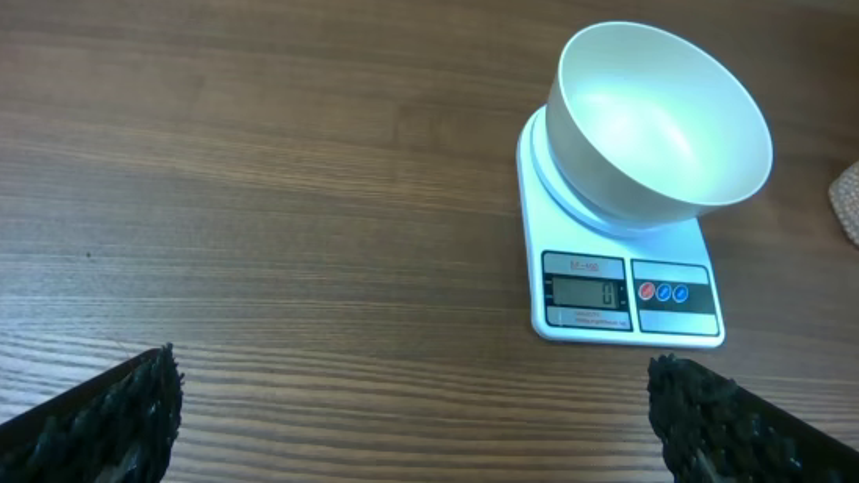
Input: What lateral offset do the fingertips have to make up to be aligned with the white scale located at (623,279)? Answer in a sentence.
Output: Relative to the jaws, the side-to-side position of the white scale is 14.6 cm right.
Input: how much further does the gripper need to advance to be level with the white bowl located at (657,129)
Answer in a sentence.
Output: The white bowl lies ahead of the gripper tips, along the gripper axis, by 34.3 cm.
Input: What forward advance puts the fingertips level with the white scale? Answer in a sentence.
Output: Along where the gripper points, the separation between its tips and the white scale is 24.3 cm.
Input: What side-to-side motion aligns the claw with the white bowl? Answer in a sentence.
Output: Lining my fingers up with the white bowl takes a sideways move of 19.5 cm right.
